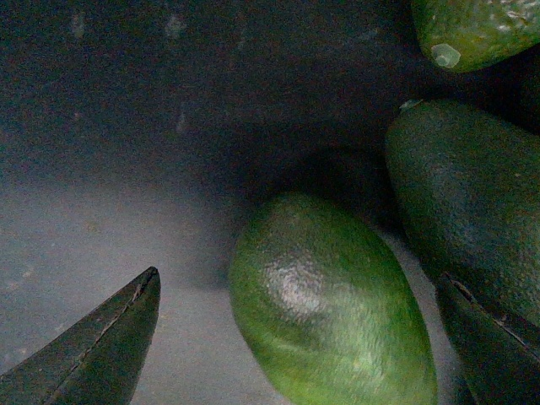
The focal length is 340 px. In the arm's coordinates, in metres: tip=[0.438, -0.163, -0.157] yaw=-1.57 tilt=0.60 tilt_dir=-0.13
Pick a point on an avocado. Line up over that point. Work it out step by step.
Avocado: at (329, 320)
Where the gripper would land: (296, 281)
Gap right in the image ~ 0.006 m
Gap up in the image ~ -0.008 m
Image right, in the arm's axes = (cos(yaw), sin(yaw)) = (cos(-1.57), sin(-1.57)) = (0.001, -1.000)
Image up, in the arm's axes = (-sin(yaw), cos(yaw)) = (1.000, 0.001)
Move = gap right * image right + gap up * image up = 0.006 * (0.001, -1.000) + (-0.008) * (1.000, 0.001) = (-0.008, -0.006) m
Target = tip + move = (0.438, -0.163) + (-0.008, -0.006) = (0.430, -0.169) m
Distance to move = sqrt((-0.008)**2 + (-0.006)**2) = 0.010 m
Lined up to begin with (within 0.02 m)? 0.010 < 0.02, so yes
